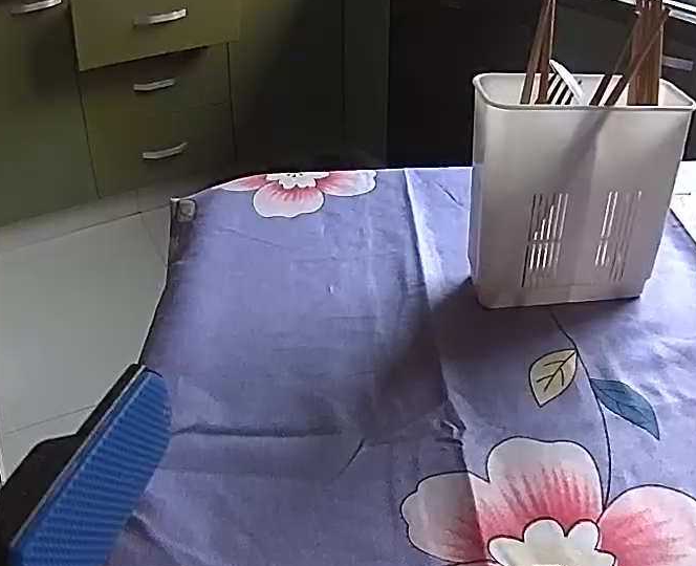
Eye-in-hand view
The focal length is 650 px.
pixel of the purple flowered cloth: (357, 347)
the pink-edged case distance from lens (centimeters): No pink-edged case in this image
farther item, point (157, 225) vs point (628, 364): point (157, 225)
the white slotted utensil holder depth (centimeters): 40.2
